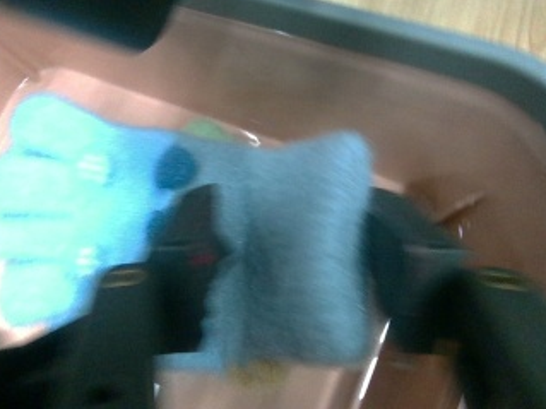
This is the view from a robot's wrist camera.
Which one is more distant from the lens: the fuzzy blue-and-grey glove-shaped sock @ [235, 247] or point [9, 156]?
point [9, 156]

Point [267, 272] and the fuzzy blue-and-grey glove-shaped sock @ [235, 247]: distance? Report lengths in mm. Leave out the unit.
10

Report the depth value at point [267, 272]. Report lengths in mm. Leave out the unit.
89

Tell me the distance between the camera and point [201, 108]. Report lengths in mm. Leave out the unit.
183

checking depth order, point [55, 182] or point [392, 141] nearer the camera?
point [55, 182]

What's the depth to point [348, 127]? Report lengths in mm. Leave out the unit.
143

Taking 50 mm as the threshold, is point [21, 148] beyond it from the camera? True or false?
true

